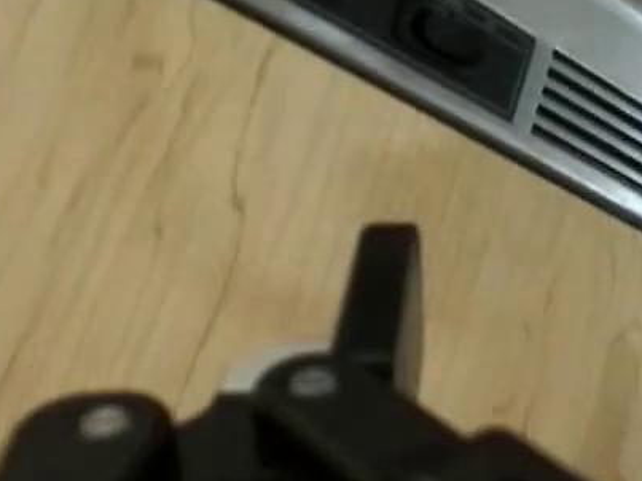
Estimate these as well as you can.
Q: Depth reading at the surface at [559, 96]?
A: Roughly 0.362 metres
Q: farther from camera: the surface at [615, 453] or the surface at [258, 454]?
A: The surface at [615, 453]
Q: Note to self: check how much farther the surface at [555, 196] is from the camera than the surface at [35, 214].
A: Roughly 0.074 metres
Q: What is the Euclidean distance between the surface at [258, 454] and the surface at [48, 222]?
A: Roughly 0.182 metres
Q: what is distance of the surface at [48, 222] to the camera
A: Roughly 0.287 metres
